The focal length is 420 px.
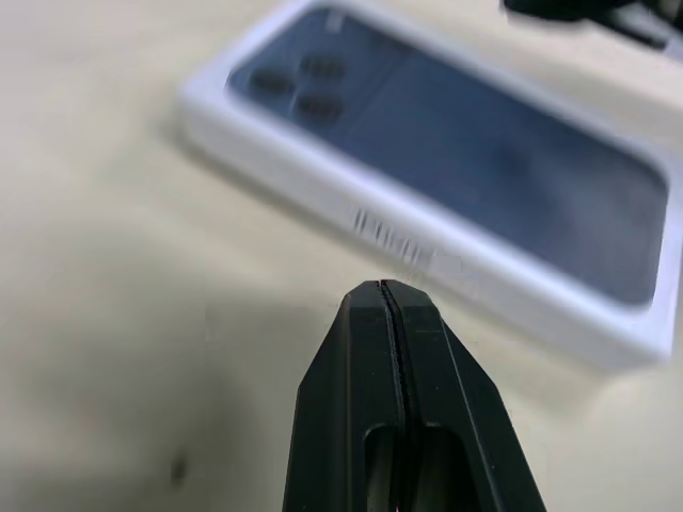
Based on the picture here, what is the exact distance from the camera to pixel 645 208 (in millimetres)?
139

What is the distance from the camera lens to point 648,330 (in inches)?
4.64

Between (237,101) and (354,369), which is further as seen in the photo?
(237,101)

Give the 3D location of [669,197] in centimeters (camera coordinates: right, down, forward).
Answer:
(11.4, -2.2, 14.4)

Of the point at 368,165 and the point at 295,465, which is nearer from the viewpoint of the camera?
the point at 295,465

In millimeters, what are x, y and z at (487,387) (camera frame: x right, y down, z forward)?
(22, 20, 65)

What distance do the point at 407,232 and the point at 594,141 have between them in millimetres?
86

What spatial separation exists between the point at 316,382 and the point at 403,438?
1.5 cm

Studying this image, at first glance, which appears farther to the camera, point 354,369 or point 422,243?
point 422,243

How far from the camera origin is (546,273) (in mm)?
121

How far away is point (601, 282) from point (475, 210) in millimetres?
42

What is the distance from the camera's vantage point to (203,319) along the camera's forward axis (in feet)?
0.407

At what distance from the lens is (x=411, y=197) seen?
0.414ft

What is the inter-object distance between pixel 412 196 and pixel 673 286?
0.275ft

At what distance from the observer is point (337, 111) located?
13.7 cm

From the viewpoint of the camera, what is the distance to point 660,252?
0.429 ft

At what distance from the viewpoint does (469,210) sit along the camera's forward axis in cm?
12.7

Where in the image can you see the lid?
[448, 182]
